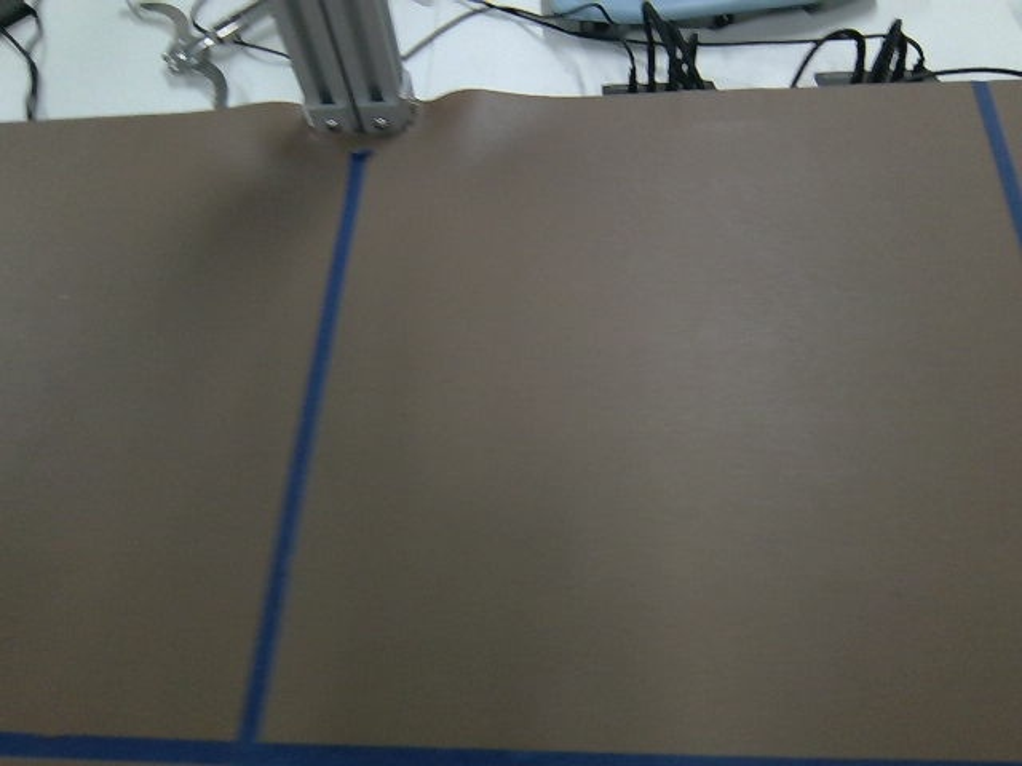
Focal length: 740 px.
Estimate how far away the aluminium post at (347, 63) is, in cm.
46.5
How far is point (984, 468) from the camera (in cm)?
36.3
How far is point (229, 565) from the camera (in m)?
0.370
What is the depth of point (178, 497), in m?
0.389
